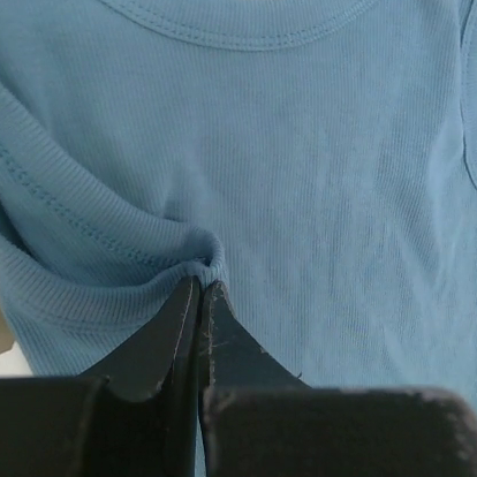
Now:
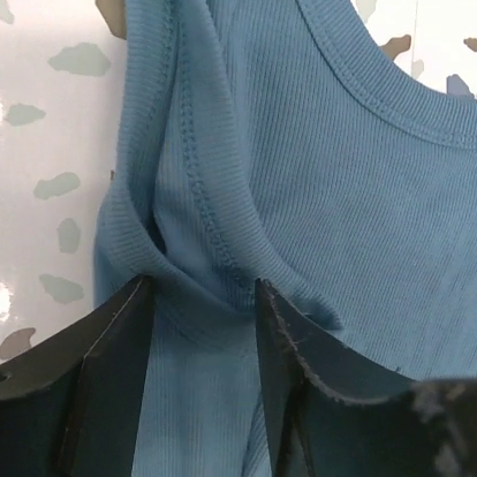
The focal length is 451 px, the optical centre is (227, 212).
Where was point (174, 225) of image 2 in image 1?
[46, 224]
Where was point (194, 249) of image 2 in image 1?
[69, 246]
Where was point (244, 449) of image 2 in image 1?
hidden
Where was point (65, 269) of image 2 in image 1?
out of view
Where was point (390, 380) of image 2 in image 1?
on the gripper
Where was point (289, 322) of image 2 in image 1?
on the gripper
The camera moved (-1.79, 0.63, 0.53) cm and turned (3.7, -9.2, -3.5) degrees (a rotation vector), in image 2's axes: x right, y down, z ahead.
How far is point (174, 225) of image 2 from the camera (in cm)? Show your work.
Match in image 1: (46, 224)
Lens distortion: small
Without the rotation = (46, 224) rotated by (-3.7, 9.2, 3.5) degrees = (124, 244)
Shift in x = 124 - 174 = -50 px
Pixels from centre = 124 - 227 = -103 px
Depth = (focal length * move right - pixels from centre * move ahead) / shift = (451 * (-1.79) - (-103) * 0.53) / (-50) = (-807.29 - (-54.59)) / (-50) = -752.7 / (-50) = 15.1 cm
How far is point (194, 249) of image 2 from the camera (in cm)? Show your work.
Match in image 1: (69, 246)
Lens distortion: small
Without the rotation = (69, 246) rotated by (-3.7, 9.2, 3.5) degrees = (143, 266)
Shift in x = 143 - 194 = -51 px
Pixels from centre = 143 - 227 = -84 px
Depth = (focal length * move right - pixels from centre * move ahead) / shift = (451 * (-1.79) - (-84) * 0.53) / (-51) = (-807.29 - (-44.52)) / (-51) = -762.77 / (-51) = 15.0 cm
